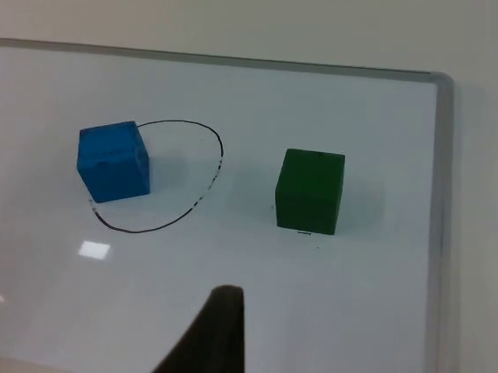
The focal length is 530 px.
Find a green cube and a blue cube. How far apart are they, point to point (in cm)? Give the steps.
Green cube: pixel (312, 176), depth ≈ 41.8 cm
Blue cube: pixel (114, 161), depth ≈ 44.7 cm
Gap in the image plane ≈ 16.4 cm
Depth gap = 44.7 − 41.8 = 2.9 cm
Straight-line distance = √(gap in the image plane² + depth gap²) = √(16.4² + 2.9²) = 16.7 cm
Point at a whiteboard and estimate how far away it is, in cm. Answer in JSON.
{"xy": [90, 298], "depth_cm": 42.0}
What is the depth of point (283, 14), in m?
0.671
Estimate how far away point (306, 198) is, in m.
0.410
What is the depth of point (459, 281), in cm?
40.8
